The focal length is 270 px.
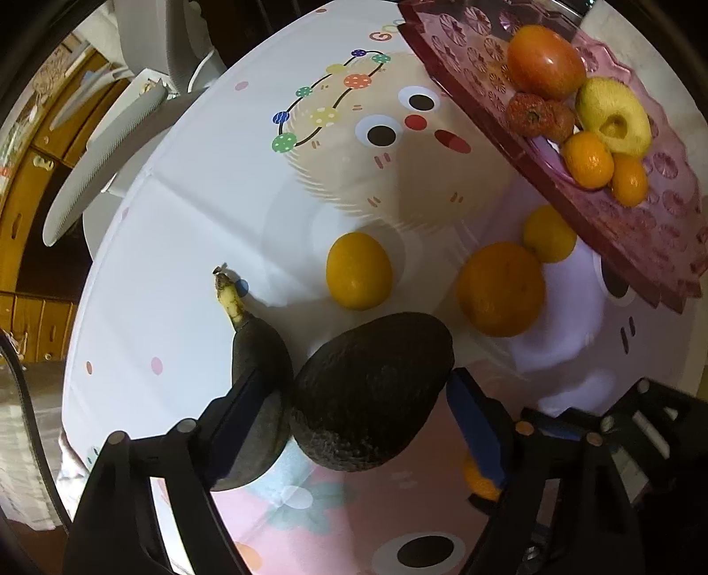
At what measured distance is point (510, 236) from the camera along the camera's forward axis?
0.14m

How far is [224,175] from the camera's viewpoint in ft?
0.52

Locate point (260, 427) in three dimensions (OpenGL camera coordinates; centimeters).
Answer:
(-4.3, -6.0, -11.3)

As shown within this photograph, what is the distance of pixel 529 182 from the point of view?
7.3cm

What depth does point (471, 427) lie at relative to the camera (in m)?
0.08

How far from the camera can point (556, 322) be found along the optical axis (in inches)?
5.21

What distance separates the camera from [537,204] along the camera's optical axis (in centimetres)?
13.9

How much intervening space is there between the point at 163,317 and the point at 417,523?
0.22 metres

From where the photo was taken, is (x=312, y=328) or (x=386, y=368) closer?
(x=386, y=368)

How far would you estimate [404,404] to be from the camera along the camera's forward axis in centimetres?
9.2

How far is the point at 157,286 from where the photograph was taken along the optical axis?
6.18 inches

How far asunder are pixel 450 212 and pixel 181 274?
0.17 metres

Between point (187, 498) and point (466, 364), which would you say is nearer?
point (187, 498)

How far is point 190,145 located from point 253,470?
0.762 ft

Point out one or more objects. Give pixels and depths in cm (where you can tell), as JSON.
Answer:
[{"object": "apple", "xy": [615, 117]}, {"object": "cartoon-print cloth", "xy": [199, 221], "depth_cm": 15.7}, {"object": "dark avocado", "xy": [372, 389], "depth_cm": 9.0}, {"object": "white fan", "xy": [102, 151]}, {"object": "pink fruit tray", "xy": [553, 146], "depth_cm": 13.5}, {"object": "blackened banana", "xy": [259, 358], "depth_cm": 12.4}]

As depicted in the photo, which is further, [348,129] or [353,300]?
[348,129]

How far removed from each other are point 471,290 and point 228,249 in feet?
0.45

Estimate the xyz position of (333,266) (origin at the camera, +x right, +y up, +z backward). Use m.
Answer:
(-0.009, 0.015, -0.122)
